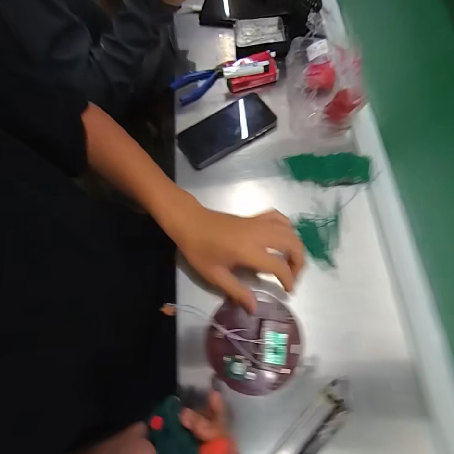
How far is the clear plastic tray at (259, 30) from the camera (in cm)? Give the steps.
Opposite edges: (234, 35), (284, 28)
Physical span parallel to the image plane ~ 10.2 cm
Span in pixels = sqrt((284 - 234)**2 + (35 - 28)**2) = 50 px
Focal length ~ 280 px
Depth = focal length * physical span / span in pixels = 280 * 10.2 / 50 = 57.1 cm
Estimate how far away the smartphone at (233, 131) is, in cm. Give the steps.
Opposite edges: (184, 155), (269, 106)
Physical span parallel to the image plane ~ 16.7 cm
Span in pixels = sqrt((269 - 184)**2 + (155 - 106)**2) = 98 px
Depth = focal length * physical span / span in pixels = 280 * 16.7 / 98 = 47.7 cm
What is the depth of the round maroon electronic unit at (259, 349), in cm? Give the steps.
Opposite edges: (254, 290), (254, 396)
Physical span parallel to the image plane ~ 13.5 cm
Span in pixels = 396 - 290 = 106 px
Depth = focal length * physical span / span in pixels = 280 * 13.5 / 106 = 35.7 cm
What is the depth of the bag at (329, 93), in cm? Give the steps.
Opposite edges: (324, 38), (324, 138)
Physical span parallel to the image plane ~ 17.0 cm
Span in pixels = 138 - 38 = 100 px
Depth = focal length * physical span / span in pixels = 280 * 17.0 / 100 = 47.6 cm
